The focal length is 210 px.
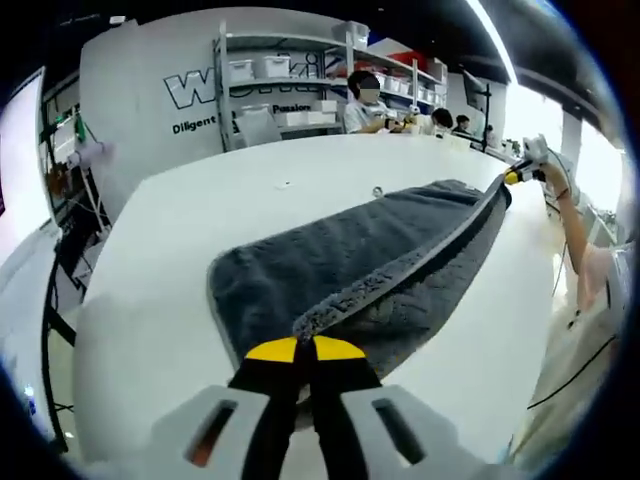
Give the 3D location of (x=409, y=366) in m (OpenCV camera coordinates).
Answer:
(0.083, 0.111, 0.149)

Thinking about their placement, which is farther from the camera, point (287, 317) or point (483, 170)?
point (483, 170)

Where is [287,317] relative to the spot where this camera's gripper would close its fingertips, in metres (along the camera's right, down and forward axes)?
(-0.024, 0.022, 0.065)

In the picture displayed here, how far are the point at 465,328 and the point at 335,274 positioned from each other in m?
0.165

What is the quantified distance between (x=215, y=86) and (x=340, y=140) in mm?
2150

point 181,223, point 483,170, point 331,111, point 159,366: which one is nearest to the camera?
point 159,366

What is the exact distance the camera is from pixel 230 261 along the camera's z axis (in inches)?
10.16

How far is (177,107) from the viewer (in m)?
1.726

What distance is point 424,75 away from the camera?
9.153 ft

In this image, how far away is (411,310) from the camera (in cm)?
17.0

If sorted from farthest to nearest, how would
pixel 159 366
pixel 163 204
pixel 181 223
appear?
1. pixel 163 204
2. pixel 181 223
3. pixel 159 366

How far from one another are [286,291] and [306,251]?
7.0 cm

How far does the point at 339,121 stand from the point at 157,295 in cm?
286.6

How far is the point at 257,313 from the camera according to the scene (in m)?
0.193

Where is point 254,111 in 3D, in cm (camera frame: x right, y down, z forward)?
(-67.6, -143.0, 194.3)

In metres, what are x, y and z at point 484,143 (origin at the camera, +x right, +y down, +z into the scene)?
(1.727, -0.994, 1.452)

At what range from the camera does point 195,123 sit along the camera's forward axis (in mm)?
1982

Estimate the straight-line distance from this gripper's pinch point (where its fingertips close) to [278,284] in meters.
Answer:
0.107

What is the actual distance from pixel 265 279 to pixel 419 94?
15.253 ft

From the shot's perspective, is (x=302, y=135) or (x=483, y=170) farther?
(x=302, y=135)

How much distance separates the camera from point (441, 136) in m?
1.593

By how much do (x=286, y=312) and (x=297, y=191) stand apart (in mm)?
312

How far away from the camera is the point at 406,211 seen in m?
0.356

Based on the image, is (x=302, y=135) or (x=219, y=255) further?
(x=302, y=135)

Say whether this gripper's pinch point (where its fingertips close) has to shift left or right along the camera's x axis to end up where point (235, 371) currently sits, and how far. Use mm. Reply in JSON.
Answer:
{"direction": "left", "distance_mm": 69}

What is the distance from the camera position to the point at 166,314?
19.3cm

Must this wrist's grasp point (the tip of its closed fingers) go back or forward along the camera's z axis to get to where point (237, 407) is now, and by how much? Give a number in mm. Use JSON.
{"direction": "back", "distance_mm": 76}
